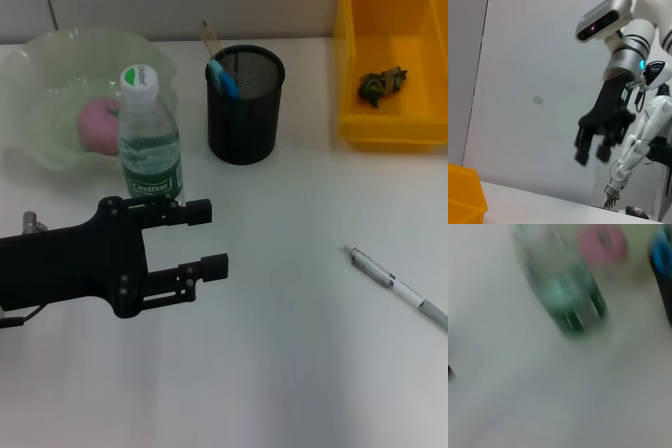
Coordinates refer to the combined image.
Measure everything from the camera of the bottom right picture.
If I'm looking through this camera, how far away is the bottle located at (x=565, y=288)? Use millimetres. 416 millimetres
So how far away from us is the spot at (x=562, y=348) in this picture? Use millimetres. 503 millimetres
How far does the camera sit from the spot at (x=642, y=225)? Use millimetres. 572 millimetres
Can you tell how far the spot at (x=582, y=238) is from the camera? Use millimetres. 524 millimetres
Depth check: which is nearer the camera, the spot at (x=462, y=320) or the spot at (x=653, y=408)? the spot at (x=653, y=408)
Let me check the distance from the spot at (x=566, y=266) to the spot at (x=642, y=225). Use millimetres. 210 millimetres
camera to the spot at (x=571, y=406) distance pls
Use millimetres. 456 millimetres
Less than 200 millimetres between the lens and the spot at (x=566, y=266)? no
